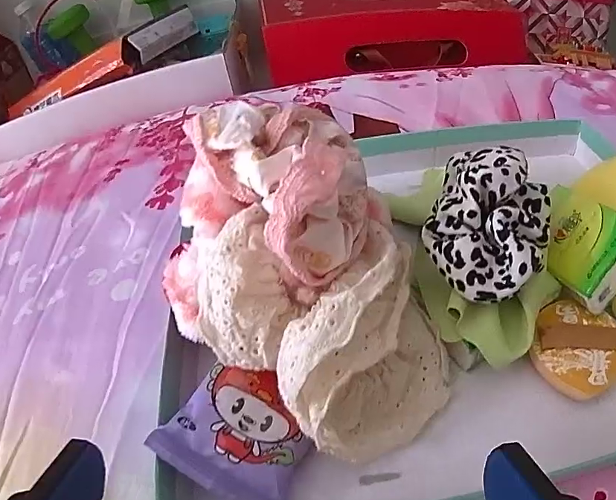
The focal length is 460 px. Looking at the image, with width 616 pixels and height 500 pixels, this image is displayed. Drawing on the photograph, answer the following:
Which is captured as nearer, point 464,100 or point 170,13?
point 464,100

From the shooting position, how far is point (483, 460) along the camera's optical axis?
169mm

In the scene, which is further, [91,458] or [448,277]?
[448,277]

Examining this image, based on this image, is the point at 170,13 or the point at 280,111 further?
the point at 170,13

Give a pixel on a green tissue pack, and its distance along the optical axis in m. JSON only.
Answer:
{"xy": [599, 247], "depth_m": 0.183}

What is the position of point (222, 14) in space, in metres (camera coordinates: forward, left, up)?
(0.683, 0.137, 0.397)

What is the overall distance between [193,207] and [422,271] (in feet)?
0.367

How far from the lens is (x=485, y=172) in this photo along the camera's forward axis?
17.7 cm

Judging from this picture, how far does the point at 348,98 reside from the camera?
1.350 feet

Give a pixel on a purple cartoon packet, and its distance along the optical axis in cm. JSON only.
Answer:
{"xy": [238, 440], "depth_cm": 16.6}

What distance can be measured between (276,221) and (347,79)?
328mm

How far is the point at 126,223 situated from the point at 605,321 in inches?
12.61

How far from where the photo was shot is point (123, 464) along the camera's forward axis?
0.192m

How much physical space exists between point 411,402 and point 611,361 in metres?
0.097

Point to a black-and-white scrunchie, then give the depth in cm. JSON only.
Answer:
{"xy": [491, 225], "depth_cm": 17.3}

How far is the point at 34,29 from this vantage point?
0.612m

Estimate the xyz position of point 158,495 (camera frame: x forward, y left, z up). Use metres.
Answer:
(0.150, 0.057, -0.093)

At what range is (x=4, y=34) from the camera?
635 mm

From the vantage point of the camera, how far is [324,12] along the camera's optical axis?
1.666ft

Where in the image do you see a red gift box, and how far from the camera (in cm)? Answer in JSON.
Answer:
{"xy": [387, 24], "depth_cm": 49.8}

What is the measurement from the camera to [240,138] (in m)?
0.185

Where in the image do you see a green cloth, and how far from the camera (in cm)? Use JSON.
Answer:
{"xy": [483, 318], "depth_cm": 17.9}
